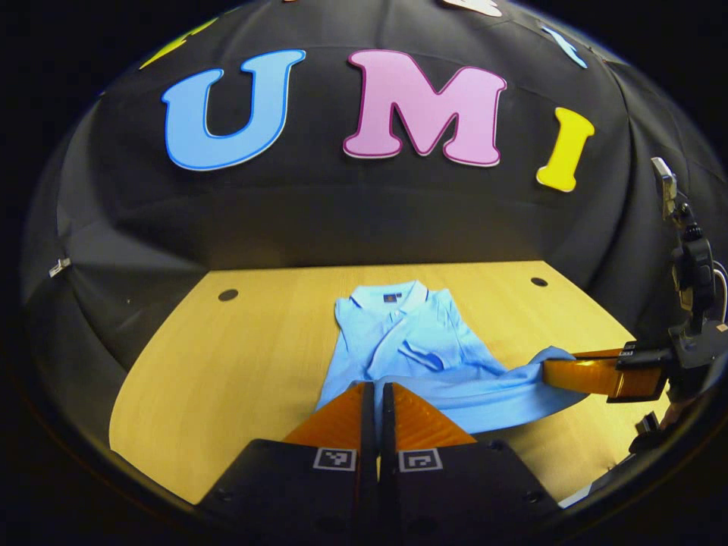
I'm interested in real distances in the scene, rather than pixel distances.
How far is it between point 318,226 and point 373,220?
0.126 meters

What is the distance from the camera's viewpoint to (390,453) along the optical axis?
66mm

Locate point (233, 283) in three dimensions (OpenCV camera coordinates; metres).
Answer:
(-0.338, 0.028, 0.562)

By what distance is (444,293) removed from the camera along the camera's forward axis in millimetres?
508

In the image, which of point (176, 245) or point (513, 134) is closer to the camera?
point (513, 134)

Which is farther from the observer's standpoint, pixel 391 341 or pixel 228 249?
pixel 228 249

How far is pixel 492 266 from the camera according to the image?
61.5 centimetres

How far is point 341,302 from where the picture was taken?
0.475 meters

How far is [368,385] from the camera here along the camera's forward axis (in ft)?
0.428

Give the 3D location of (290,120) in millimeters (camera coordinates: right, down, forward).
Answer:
(-147, -332, 367)

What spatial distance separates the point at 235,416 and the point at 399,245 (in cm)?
52.7

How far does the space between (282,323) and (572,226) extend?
84.7 cm

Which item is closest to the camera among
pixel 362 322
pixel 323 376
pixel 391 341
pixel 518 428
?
pixel 518 428

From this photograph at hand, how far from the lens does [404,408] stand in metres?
0.103

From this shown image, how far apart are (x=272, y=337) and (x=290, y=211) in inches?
11.81

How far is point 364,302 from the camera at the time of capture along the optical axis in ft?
1.600

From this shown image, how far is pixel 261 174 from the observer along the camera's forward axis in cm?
43.1

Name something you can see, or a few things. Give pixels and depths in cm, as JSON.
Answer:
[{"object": "wooden table", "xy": [237, 364], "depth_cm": 33.3}, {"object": "light blue polo shirt", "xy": [413, 342], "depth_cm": 37.5}]
